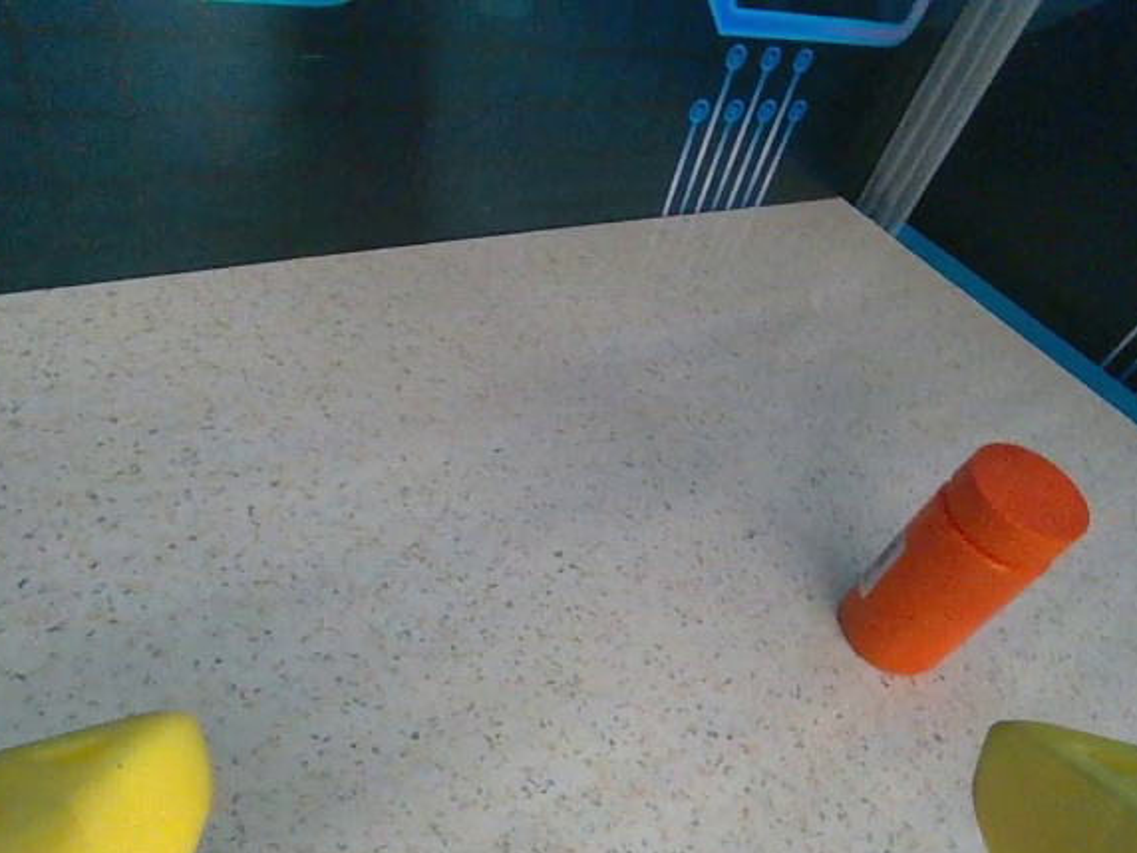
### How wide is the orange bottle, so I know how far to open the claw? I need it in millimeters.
about 50 millimetres

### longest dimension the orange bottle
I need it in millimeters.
about 120 millimetres

